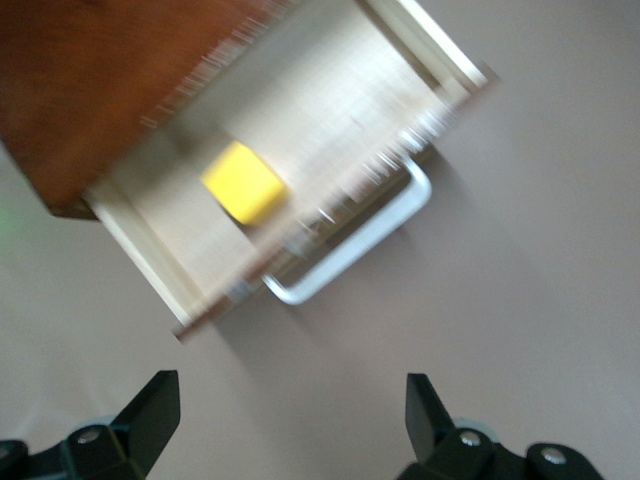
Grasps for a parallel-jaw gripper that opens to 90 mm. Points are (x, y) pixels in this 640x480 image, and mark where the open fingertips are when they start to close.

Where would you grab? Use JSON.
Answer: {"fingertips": [[222, 155], [284, 222]]}

